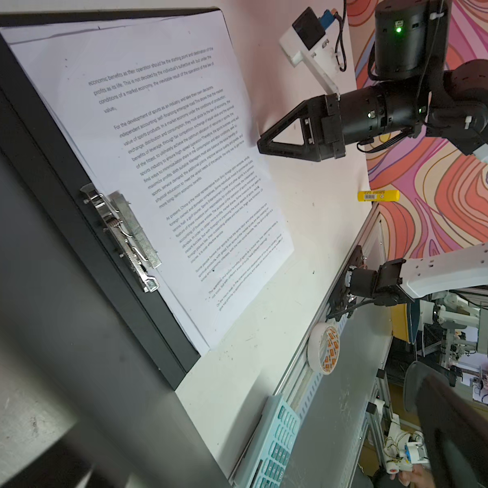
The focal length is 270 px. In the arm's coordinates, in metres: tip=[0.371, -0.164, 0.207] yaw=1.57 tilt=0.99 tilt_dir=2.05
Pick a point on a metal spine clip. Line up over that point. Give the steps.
Metal spine clip: pixel (117, 216)
Spot straight below the gripper: (69, 300)
Offset right in the picture ≈ 0.036 m
Offset up in the picture ≈ 0.061 m
Picture right, in the arm's axes = (cos(yaw), sin(yaw)) = (cos(1.57), sin(1.57)) = (0.001, 1.000)
Picture up, in the arm's axes = (-sin(yaw), cos(yaw)) = (-1.000, 0.001)
Move = offset right · picture right + offset up · picture up = 0.036 · (0.001, 1.000) + 0.061 · (-1.000, 0.001) = (-0.061, 0.036) m
Goal = tip + move = (0.371, -0.164) + (-0.061, 0.036) = (0.310, -0.128) m
Length of the move = √((-0.061)² + 0.036²) = 0.071 m
Lined up already (within 0.02 m)? 0.071 ≥ 0.02, so no
